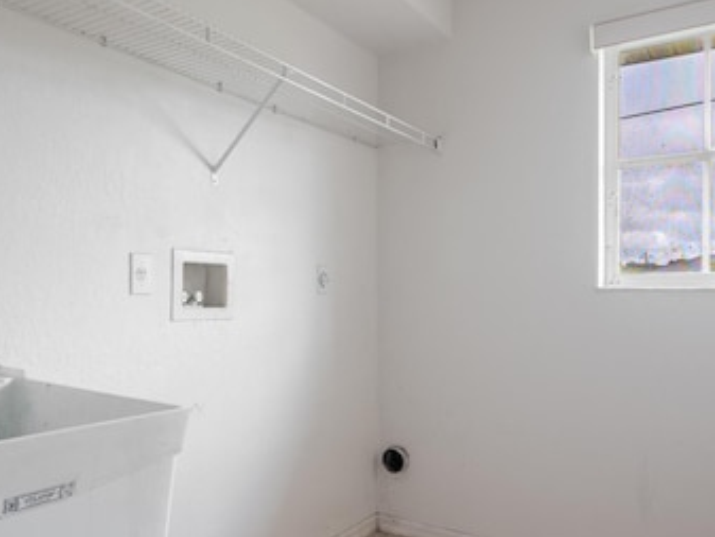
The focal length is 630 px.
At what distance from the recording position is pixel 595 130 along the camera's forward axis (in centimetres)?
245

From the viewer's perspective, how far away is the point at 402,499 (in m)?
2.83

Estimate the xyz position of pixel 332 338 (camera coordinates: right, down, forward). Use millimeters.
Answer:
(-114, 293, 2602)

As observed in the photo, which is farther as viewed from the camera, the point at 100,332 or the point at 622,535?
the point at 622,535

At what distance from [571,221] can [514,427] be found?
847mm

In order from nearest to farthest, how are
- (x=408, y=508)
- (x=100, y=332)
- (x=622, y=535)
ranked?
(x=100, y=332) → (x=622, y=535) → (x=408, y=508)

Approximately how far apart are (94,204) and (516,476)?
1.92 metres

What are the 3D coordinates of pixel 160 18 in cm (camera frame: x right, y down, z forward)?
(-51, -64, 158)

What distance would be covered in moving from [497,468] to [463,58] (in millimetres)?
1715

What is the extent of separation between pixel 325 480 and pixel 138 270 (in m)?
1.27

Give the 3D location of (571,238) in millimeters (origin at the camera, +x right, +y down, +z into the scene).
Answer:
(809, -111, 2481)

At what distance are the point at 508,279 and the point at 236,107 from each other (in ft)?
4.18

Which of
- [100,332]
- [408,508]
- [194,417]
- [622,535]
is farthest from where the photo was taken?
[408,508]

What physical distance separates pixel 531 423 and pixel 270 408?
105 cm

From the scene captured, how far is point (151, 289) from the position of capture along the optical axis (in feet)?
5.86

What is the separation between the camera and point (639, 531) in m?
2.35

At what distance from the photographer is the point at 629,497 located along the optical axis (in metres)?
2.37

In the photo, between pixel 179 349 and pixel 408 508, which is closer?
pixel 179 349

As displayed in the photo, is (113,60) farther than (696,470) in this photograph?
No

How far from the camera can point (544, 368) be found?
8.29 ft

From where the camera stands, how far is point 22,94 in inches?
57.8

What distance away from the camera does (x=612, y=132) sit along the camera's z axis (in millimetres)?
2516

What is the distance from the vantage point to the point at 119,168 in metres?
1.70
